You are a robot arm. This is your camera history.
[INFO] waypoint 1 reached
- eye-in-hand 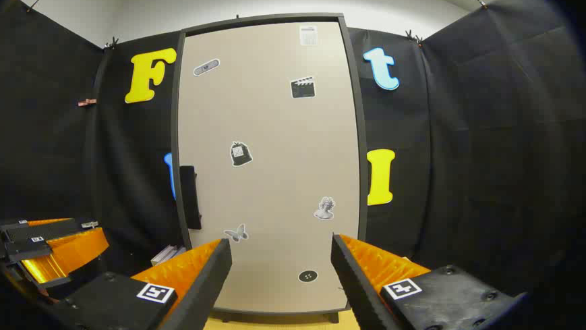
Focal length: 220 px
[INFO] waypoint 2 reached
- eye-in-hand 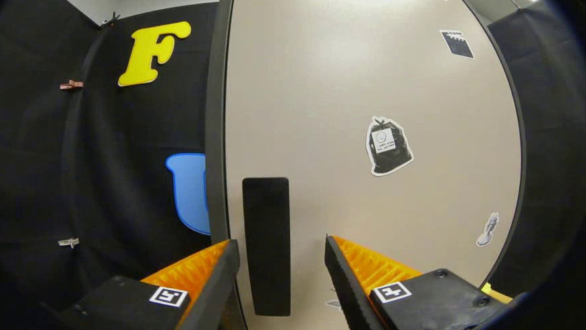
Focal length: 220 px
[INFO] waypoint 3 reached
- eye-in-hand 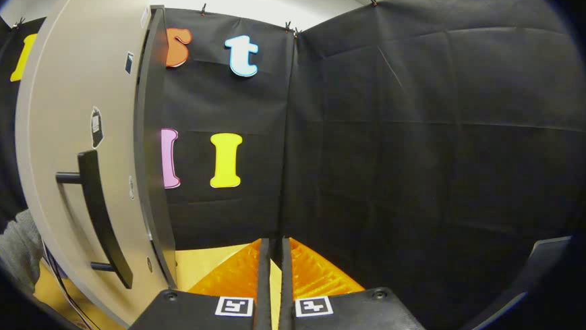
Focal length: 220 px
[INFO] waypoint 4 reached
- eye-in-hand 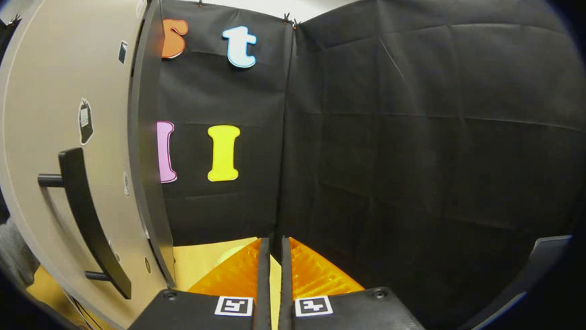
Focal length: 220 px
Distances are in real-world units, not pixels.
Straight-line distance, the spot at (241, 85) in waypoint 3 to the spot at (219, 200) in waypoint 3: 64.8cm.
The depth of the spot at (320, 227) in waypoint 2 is 16.7cm.
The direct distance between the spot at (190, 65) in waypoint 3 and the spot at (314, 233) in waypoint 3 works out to 108.4cm.
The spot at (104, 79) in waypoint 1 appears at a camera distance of 73.3cm.
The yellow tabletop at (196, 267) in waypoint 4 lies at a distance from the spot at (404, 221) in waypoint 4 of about 70.5cm.
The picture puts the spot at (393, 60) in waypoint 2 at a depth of 16.2cm.
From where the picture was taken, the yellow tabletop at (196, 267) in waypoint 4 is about 58.0cm away.
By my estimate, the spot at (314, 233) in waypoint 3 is 102.7cm from the camera.
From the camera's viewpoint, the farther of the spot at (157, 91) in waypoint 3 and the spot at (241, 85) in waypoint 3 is the spot at (241, 85) in waypoint 3.
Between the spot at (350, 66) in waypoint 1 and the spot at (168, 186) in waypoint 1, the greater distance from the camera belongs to the spot at (168, 186) in waypoint 1.
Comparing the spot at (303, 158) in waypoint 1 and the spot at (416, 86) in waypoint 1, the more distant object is the spot at (416, 86) in waypoint 1.
